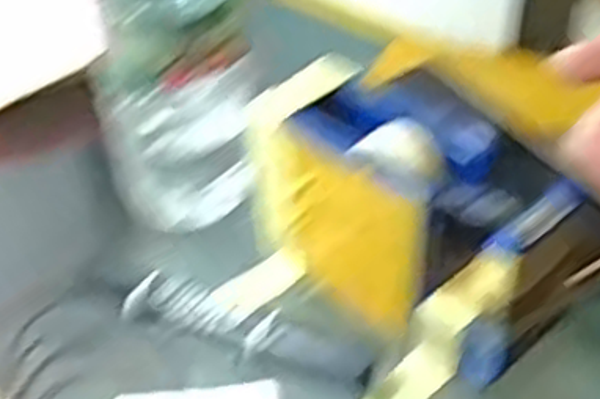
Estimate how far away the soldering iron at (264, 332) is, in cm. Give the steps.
Edges: (129, 289), (373, 373)
True size across the view ~ 10.8 cm
Apparent size = sqrt((373 - 129)**2 + (373 - 289)**2) = 258 px
Focal length ~ 990 px
Distance from the camera = focal length * true size / apparent size = 990 * 10.8 / 258 = 41.4 cm
